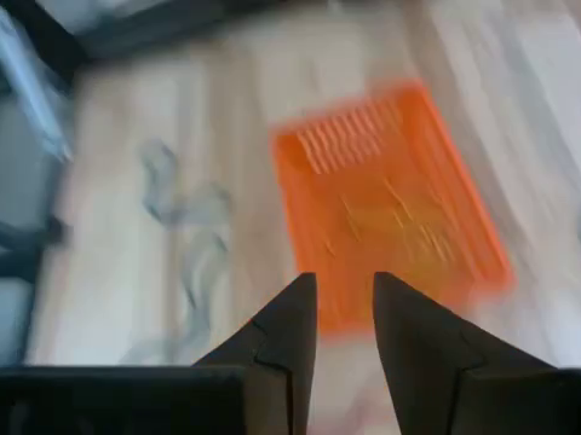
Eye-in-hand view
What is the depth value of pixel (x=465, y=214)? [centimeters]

approx. 24.1cm

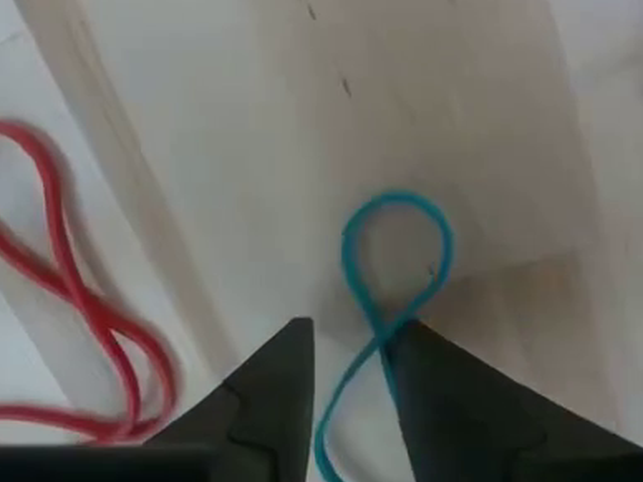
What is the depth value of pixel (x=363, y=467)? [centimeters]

approx. 11.0cm

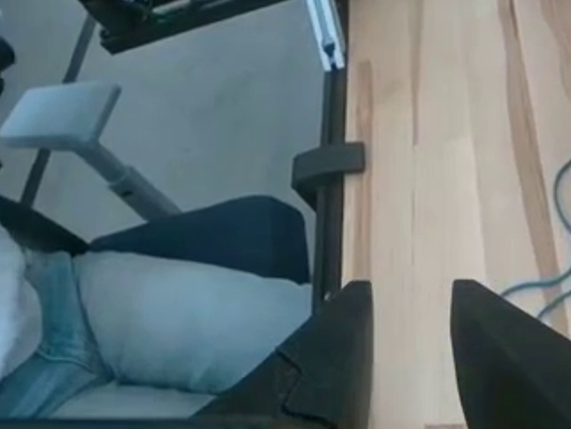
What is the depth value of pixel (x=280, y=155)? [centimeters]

approx. 156.3cm

